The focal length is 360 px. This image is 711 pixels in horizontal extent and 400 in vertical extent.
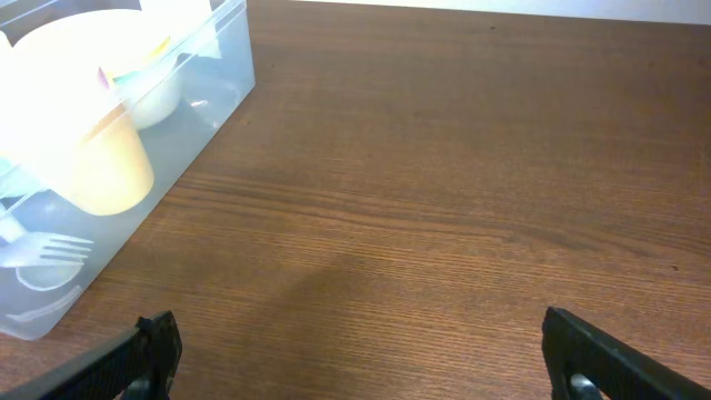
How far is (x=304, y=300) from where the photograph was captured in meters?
0.231

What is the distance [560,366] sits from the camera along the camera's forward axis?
0.086 m

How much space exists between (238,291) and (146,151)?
119mm

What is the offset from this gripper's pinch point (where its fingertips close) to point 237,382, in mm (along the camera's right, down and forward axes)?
(-64, 67, 104)

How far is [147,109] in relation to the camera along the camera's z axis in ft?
0.787

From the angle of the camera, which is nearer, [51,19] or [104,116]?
[104,116]

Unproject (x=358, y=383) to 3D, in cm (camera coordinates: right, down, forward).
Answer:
(0.3, 10.3, 19.9)

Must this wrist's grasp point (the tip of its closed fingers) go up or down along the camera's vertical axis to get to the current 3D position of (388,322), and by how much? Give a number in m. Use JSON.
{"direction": "down", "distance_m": 0.042}

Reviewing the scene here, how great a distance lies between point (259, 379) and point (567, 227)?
0.239 metres

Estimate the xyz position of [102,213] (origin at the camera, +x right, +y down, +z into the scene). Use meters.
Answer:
(-0.162, 0.010, 0.232)

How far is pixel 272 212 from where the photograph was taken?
278 millimetres

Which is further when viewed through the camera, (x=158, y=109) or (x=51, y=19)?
(x=51, y=19)

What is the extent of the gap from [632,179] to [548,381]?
0.205m

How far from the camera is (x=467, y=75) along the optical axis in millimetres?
416

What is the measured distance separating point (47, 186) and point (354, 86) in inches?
11.40

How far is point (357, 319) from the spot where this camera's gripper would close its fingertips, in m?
0.134

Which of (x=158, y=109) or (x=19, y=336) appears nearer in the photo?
(x=19, y=336)

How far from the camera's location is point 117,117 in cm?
22.0

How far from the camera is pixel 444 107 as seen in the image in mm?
371

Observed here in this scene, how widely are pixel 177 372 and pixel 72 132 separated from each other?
0.146 m

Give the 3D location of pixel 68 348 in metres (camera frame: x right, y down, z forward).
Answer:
(-0.167, 0.088, 0.210)

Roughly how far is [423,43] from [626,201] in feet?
0.979

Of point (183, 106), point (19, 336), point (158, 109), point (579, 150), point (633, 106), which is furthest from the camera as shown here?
point (633, 106)

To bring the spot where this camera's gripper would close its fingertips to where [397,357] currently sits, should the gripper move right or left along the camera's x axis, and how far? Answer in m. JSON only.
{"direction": "right", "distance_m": 0.026}

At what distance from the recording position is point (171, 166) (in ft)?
0.937

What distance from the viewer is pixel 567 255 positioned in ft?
0.836

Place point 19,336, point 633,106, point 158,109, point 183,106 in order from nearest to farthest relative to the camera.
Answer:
1. point 19,336
2. point 158,109
3. point 183,106
4. point 633,106
